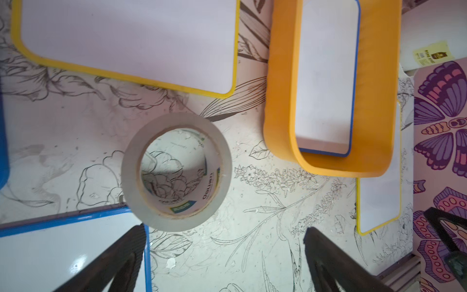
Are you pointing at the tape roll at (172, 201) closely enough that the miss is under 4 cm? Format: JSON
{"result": false}
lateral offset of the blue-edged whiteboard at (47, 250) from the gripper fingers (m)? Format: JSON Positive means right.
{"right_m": -0.161}
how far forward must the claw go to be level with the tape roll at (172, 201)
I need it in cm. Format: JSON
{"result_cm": 7.7}
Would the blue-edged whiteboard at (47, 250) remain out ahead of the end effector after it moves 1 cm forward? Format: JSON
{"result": true}
